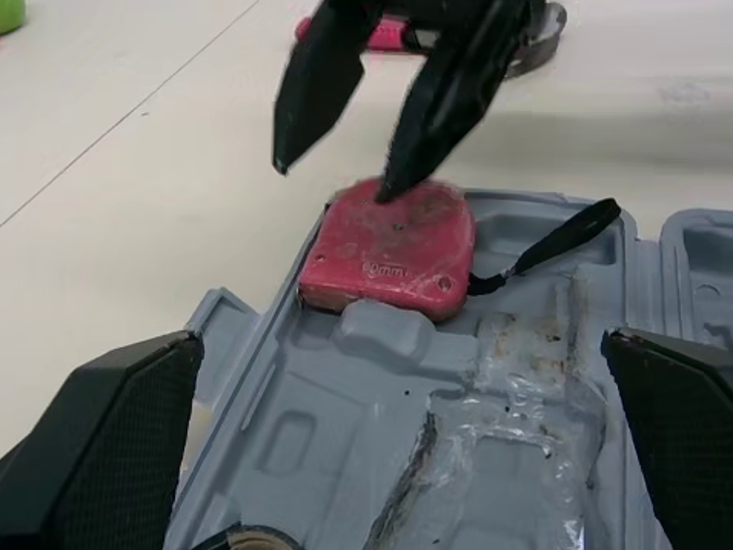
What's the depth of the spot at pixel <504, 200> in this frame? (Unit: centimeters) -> 24 centimeters
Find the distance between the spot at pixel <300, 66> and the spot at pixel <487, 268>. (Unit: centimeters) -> 10 centimeters
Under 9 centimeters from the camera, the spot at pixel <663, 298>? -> No
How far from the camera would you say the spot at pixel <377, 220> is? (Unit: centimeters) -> 23 centimeters
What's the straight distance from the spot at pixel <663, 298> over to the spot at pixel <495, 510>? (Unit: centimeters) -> 9 centimeters
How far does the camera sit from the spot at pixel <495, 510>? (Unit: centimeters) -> 16 centimeters
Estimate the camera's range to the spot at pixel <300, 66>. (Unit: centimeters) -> 20 centimeters
